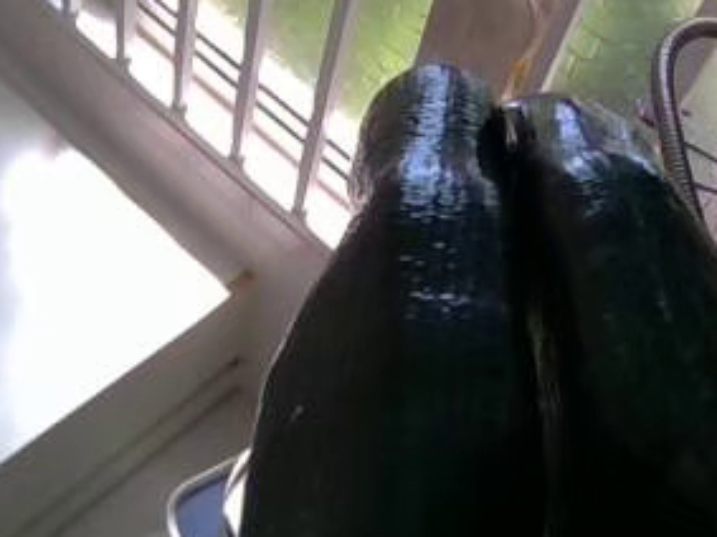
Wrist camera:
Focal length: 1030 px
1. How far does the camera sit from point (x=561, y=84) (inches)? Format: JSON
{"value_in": 32.2}
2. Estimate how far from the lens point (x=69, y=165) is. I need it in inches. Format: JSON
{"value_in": 49.6}
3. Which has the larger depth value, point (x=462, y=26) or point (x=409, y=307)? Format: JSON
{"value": "point (x=462, y=26)"}
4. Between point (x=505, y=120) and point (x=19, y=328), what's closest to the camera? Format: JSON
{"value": "point (x=505, y=120)"}
